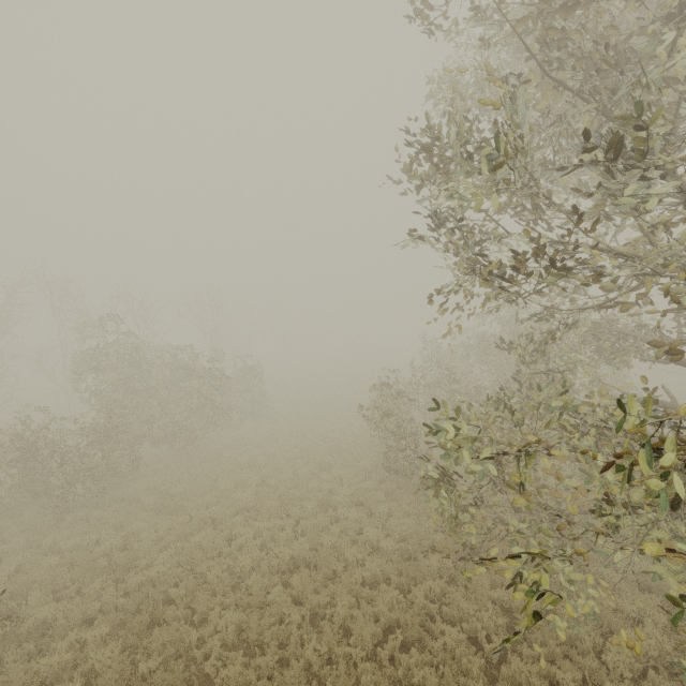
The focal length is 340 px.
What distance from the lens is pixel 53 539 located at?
462 inches

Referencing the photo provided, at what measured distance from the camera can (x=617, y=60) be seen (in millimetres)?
3777

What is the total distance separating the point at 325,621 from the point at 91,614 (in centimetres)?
620

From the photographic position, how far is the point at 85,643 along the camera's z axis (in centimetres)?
830

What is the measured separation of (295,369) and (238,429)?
2338 cm

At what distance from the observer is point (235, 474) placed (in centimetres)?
1600

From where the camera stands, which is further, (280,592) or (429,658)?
(280,592)

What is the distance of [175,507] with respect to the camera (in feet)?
44.4

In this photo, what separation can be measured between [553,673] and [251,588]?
6997mm

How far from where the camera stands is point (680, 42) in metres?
3.95

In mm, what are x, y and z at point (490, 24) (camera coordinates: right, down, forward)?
(2174, -4703, 5059)

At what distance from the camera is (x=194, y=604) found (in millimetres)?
8820

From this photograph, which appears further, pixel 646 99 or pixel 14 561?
pixel 14 561

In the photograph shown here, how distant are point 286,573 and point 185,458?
10.3 metres

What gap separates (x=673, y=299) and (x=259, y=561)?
11.7 meters

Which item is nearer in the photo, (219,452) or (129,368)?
(129,368)

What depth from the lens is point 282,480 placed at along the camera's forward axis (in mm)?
15508

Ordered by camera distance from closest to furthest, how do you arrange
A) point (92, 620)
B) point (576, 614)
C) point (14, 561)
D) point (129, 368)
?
1. point (576, 614)
2. point (92, 620)
3. point (14, 561)
4. point (129, 368)

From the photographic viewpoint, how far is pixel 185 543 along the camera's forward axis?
10742mm

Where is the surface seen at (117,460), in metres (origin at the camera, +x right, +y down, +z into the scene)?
(-10.03, 5.22, 15.24)

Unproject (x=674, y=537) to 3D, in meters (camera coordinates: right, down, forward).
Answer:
(3.20, 1.87, 3.30)

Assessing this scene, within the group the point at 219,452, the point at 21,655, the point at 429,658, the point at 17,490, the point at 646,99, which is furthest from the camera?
the point at 219,452

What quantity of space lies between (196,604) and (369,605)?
450cm
